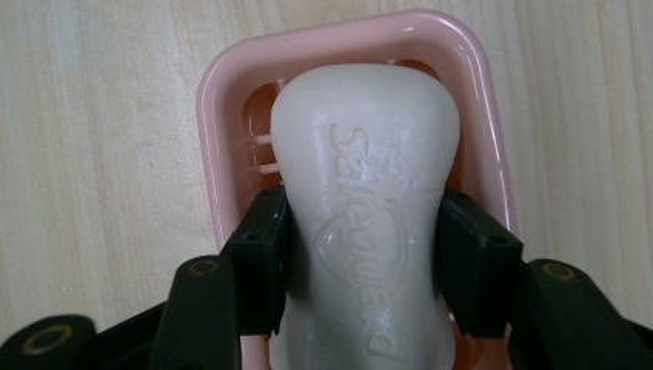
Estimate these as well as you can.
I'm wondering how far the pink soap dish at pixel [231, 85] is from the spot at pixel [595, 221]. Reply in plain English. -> As the crow flies, the spot at pixel [595, 221] to the pink soap dish at pixel [231, 85] is 13.8 cm.
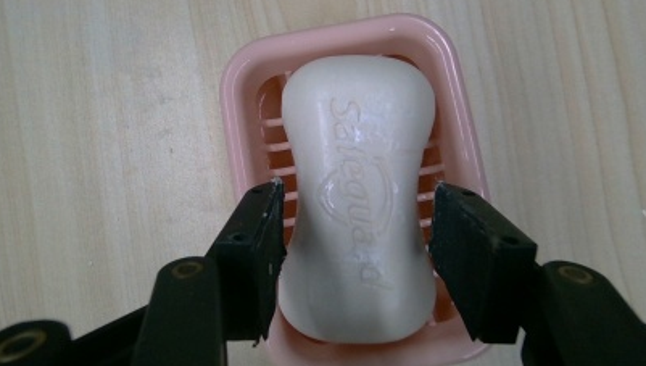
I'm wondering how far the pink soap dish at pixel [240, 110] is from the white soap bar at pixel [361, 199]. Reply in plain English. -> As the crow flies, the white soap bar at pixel [361, 199] to the pink soap dish at pixel [240, 110] is 5.8 cm.
